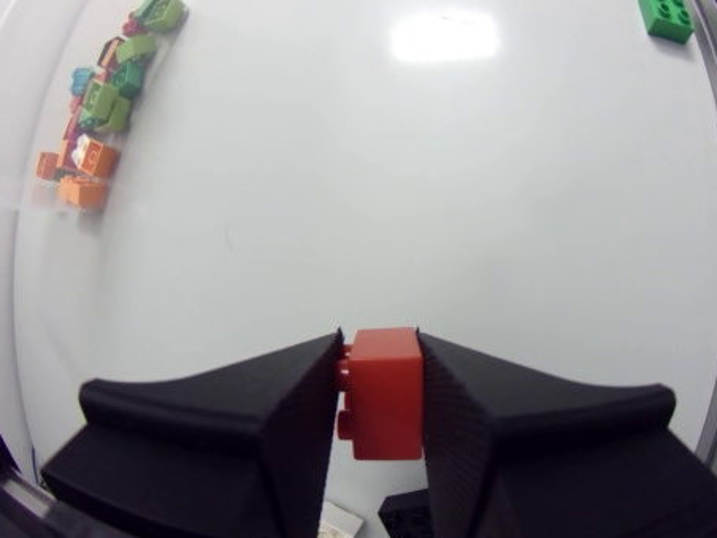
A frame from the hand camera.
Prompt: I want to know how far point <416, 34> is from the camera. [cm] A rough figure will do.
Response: 19cm

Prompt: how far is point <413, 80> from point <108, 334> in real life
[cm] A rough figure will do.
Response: 33cm

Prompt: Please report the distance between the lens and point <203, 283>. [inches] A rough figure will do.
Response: 9in

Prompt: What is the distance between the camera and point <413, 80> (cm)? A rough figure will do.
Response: 19cm

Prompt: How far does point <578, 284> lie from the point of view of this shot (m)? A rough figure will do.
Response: 0.16m

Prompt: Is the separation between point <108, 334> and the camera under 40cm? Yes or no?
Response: yes

